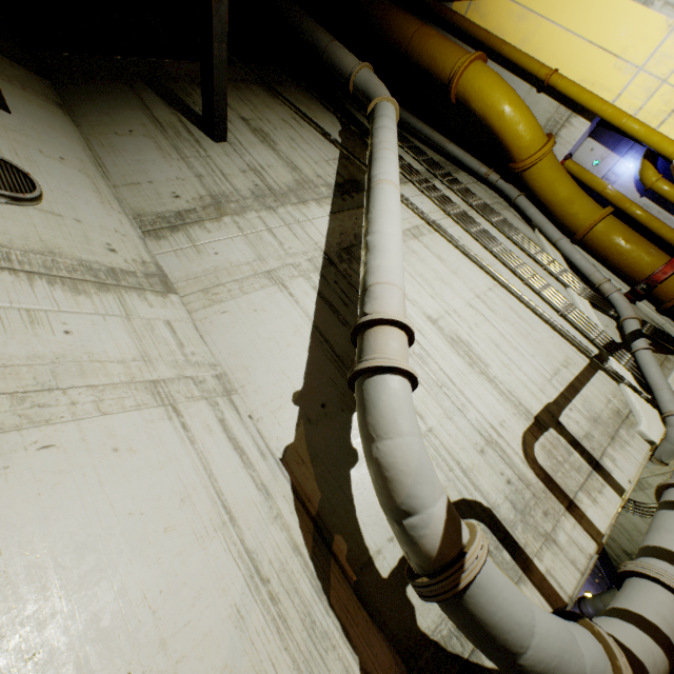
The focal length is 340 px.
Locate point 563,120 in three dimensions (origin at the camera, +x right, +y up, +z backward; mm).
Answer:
(4856, 4631, -7211)

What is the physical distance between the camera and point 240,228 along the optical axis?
5293 millimetres

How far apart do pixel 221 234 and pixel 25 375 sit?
3.32 meters

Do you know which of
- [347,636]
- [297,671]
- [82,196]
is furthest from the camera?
[82,196]

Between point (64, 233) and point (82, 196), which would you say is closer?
point (64, 233)

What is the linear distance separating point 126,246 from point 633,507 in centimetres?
1284

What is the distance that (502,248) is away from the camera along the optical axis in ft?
22.3

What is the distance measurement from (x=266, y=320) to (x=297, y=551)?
2624mm

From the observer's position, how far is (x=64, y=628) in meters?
1.66

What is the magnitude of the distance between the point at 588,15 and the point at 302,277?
24.6 ft

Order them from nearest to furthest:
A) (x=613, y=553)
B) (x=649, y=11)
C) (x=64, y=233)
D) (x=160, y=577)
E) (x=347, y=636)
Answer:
1. (x=160, y=577)
2. (x=347, y=636)
3. (x=64, y=233)
4. (x=649, y=11)
5. (x=613, y=553)

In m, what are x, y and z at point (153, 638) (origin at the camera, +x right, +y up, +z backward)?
(-1.01, -1.66, -1.86)

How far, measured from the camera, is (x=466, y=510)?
12.1 feet

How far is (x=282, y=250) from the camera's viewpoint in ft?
17.3

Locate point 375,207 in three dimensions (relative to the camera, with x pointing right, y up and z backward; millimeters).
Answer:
(503, 1688, -4410)

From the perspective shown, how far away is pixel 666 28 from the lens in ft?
18.8

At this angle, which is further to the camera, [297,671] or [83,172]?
[83,172]

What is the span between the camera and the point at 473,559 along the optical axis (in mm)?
2240

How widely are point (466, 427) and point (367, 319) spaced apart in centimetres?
218

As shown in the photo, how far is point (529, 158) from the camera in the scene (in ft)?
23.5

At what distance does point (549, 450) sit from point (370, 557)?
2842 millimetres

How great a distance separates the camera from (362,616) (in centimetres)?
285
